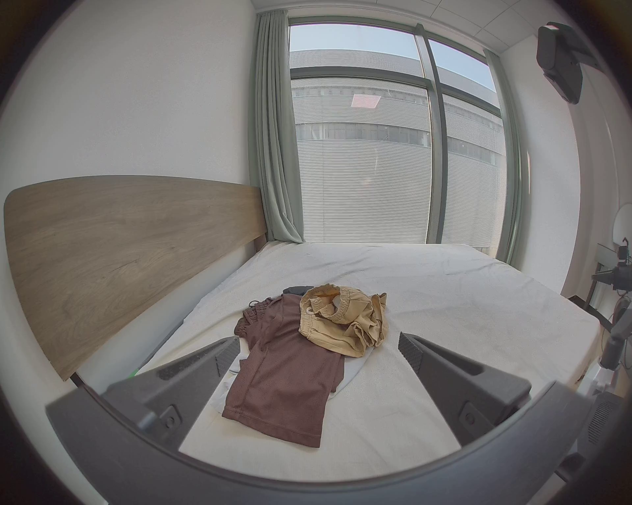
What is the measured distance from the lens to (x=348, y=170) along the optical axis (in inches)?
56.35

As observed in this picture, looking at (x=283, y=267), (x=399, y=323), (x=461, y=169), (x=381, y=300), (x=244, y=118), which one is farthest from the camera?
(x=461, y=169)

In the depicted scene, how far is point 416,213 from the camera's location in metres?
1.507

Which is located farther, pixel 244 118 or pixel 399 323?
pixel 244 118

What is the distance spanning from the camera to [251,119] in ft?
3.712

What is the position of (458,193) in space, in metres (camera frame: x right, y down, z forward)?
(1.395, -0.581, 1.313)

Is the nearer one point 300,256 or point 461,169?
point 300,256

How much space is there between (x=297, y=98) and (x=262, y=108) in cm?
41.0

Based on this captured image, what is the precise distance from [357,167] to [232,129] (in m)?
1.059

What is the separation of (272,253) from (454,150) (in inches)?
75.12

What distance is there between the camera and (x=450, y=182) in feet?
4.229

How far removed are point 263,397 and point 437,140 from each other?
2048mm

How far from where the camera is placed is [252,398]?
24.3 centimetres

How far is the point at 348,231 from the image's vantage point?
1581 mm

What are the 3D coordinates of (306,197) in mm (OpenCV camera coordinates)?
(-82, -508, 1513)

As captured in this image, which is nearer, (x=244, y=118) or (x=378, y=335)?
(x=378, y=335)

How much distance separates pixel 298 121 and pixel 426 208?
147.6 centimetres

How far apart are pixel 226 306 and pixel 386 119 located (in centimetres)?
187.7

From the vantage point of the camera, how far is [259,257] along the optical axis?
1076 mm

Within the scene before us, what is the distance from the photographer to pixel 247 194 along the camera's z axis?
1.120 m

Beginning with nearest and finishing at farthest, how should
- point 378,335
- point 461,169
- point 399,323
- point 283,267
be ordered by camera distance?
point 378,335
point 399,323
point 283,267
point 461,169

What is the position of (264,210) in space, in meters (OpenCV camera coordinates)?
(-0.426, -0.357, 1.375)

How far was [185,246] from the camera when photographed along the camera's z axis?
553 mm
